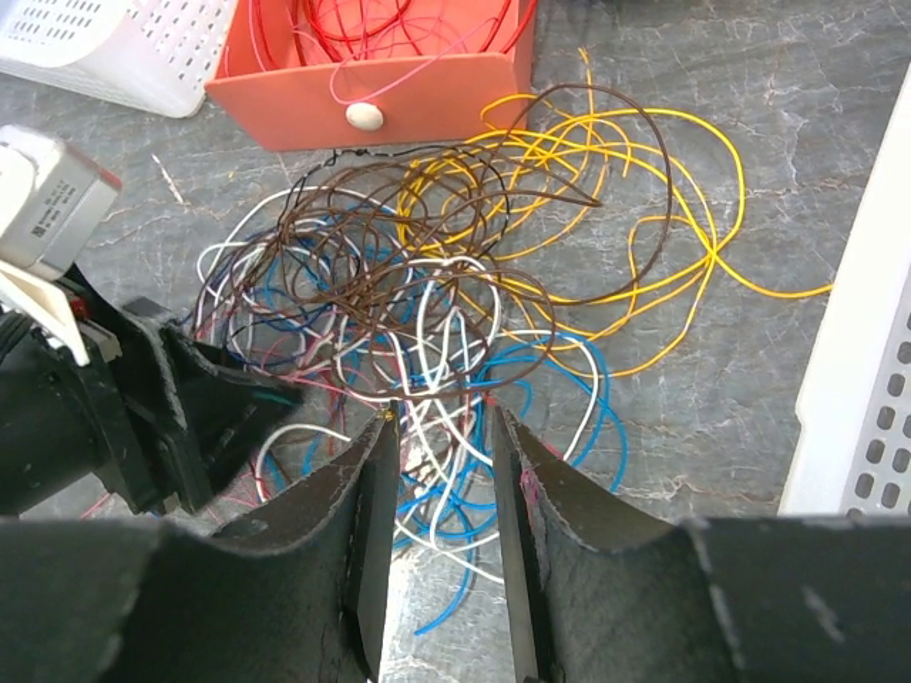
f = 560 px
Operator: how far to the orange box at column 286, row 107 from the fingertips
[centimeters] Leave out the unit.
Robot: 26.3
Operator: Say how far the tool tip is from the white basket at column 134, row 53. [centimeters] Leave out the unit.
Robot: 32.8
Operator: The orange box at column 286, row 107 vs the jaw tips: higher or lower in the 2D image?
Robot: higher
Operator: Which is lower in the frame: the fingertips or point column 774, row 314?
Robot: the fingertips
